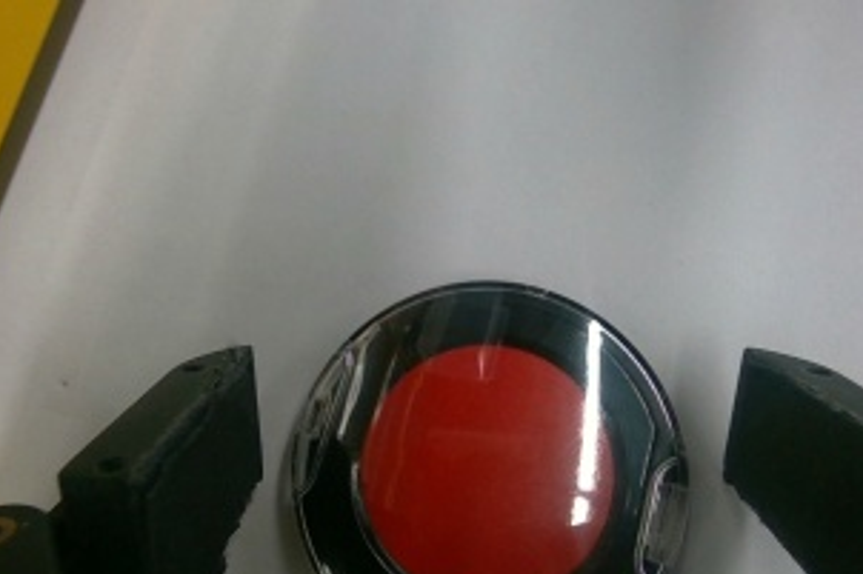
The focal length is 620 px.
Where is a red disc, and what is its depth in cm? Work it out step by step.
Pixel: (487, 452)
Edges: (361, 474), (612, 474)
Size in the image = 612 − 361 = 251 px
Actual size ≈ 3.9 cm
Distance from the camera = focal length × actual size / size in the image = 620 × 3.9 / 251 = 9.6 cm
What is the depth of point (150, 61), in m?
0.128
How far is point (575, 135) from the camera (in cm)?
11.9
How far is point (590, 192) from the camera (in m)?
0.116
